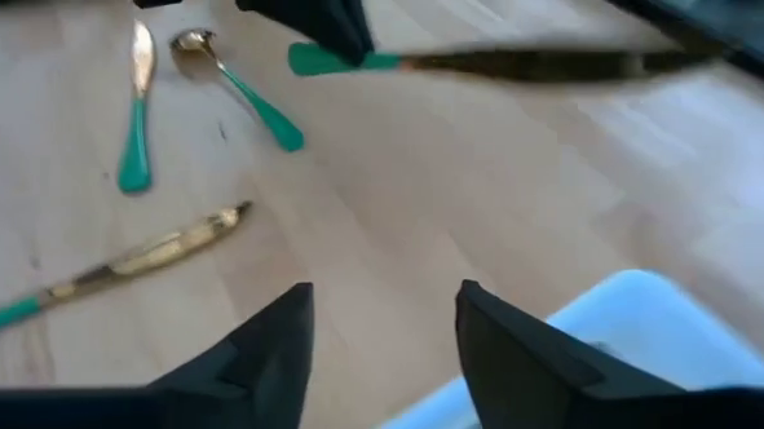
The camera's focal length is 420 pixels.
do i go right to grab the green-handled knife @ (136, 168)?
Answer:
nope
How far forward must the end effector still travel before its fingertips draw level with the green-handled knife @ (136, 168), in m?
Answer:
0.196
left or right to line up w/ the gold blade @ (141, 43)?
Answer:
left
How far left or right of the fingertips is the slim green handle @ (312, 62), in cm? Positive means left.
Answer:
3.3
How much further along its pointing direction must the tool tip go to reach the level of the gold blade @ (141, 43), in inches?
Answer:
13.3
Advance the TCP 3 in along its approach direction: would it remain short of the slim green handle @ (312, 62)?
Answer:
yep
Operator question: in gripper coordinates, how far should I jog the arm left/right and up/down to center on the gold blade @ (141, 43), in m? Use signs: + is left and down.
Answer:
(0.210, -0.086)
